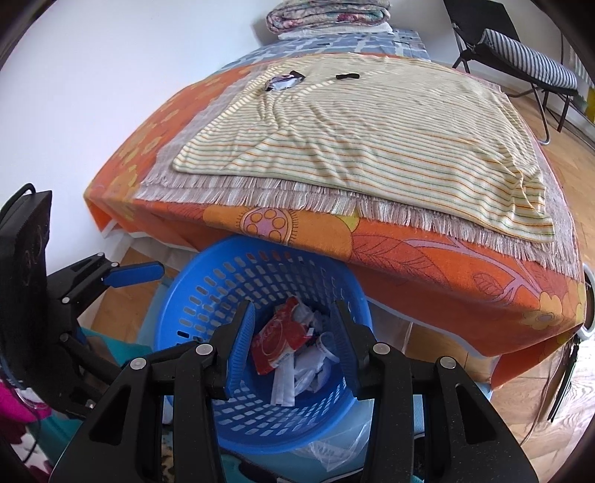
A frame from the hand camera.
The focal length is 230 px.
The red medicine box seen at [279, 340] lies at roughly 37 cm from the camera.
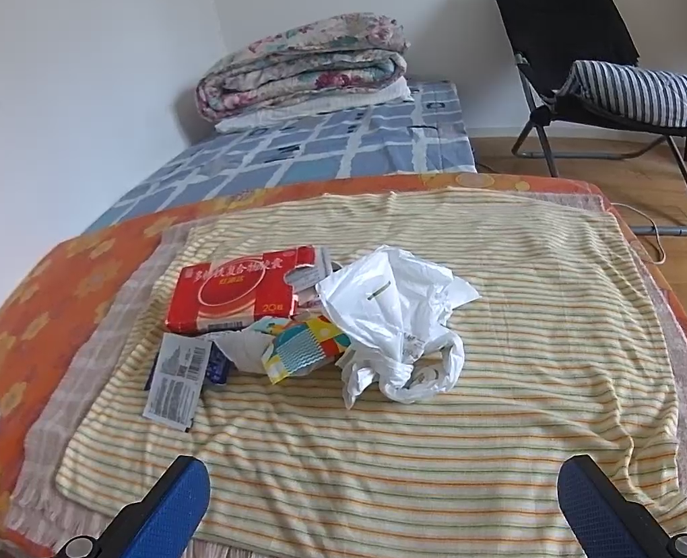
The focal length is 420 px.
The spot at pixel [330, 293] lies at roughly 24 cm from the camera.
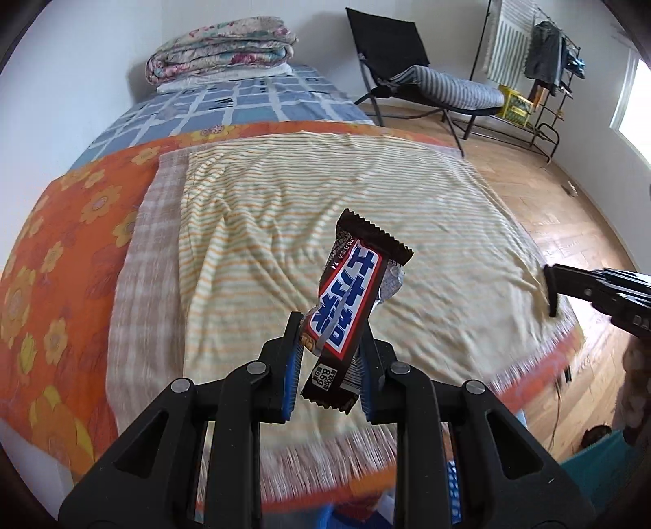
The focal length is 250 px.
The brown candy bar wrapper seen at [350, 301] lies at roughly 10 cm from the camera.
